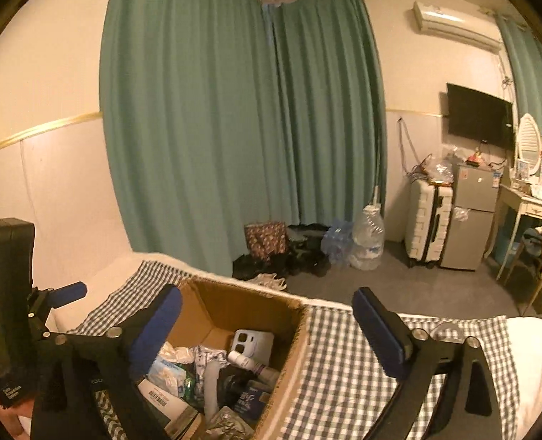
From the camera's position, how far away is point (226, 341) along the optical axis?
36.3 centimetres

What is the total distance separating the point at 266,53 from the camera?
144.7 centimetres

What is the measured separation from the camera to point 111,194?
0.588 metres

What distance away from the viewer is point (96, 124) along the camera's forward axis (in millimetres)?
483

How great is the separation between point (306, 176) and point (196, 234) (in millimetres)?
1193

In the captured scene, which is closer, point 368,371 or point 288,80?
point 368,371

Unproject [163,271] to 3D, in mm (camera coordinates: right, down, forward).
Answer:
(-309, 147, 570)

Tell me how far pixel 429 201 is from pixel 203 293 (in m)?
1.387

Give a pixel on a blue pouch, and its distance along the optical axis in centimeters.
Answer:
[248, 398], 21.5 centimeters

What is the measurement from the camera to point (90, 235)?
0.522 metres

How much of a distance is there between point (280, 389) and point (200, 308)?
217 mm

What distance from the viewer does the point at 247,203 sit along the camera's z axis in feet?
5.056

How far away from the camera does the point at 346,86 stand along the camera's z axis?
4.791 feet

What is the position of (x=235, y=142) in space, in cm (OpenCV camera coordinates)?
(-21.9, -48.3, 129.3)

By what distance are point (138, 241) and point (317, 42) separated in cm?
196.3

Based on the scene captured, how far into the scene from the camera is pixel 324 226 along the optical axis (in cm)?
202.2

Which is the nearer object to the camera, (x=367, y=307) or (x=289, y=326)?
(x=367, y=307)

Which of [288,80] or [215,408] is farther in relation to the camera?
[288,80]
